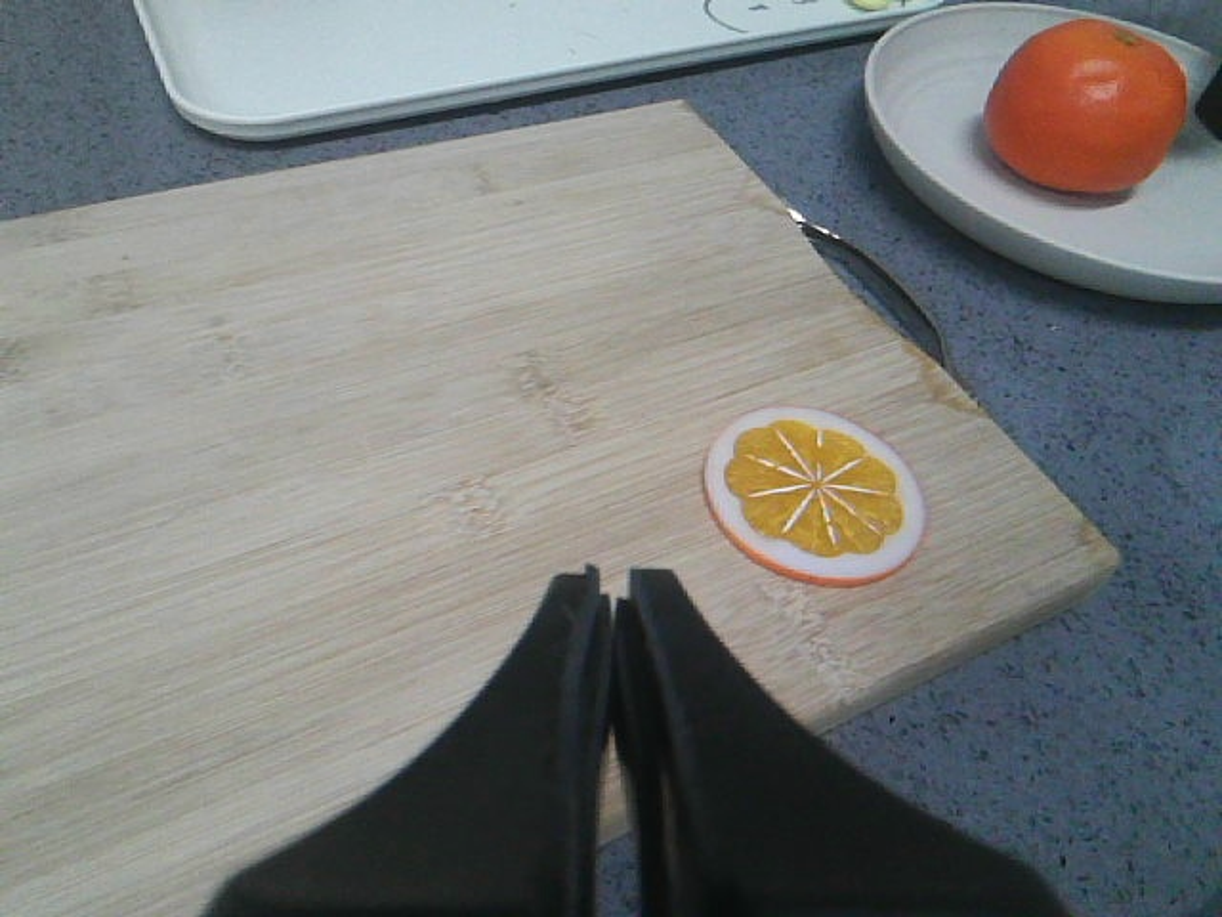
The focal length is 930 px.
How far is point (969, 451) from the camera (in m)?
0.268
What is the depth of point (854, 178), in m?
0.387
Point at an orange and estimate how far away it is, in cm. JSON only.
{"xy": [1089, 104], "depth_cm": 34.6}
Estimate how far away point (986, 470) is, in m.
0.264
